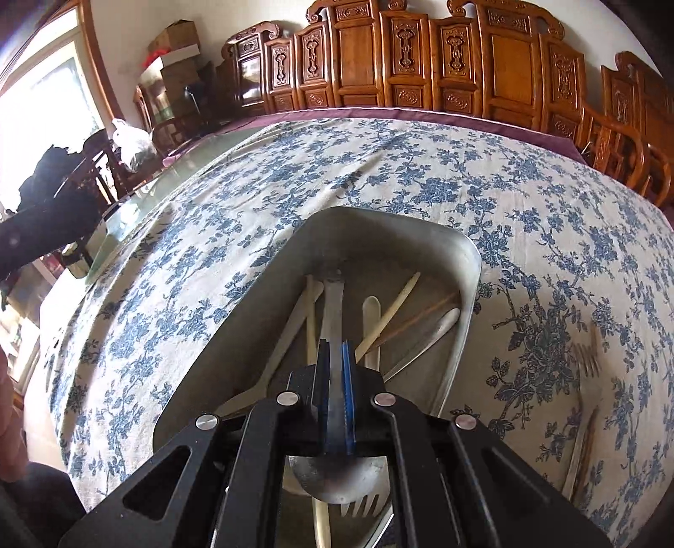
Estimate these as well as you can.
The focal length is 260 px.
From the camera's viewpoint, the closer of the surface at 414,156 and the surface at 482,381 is the surface at 482,381.
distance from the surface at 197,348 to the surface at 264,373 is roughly 7.4 cm
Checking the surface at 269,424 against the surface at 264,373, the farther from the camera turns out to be the surface at 264,373.
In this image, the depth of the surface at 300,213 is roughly 28.4 cm.
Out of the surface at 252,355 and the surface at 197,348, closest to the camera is the surface at 252,355.
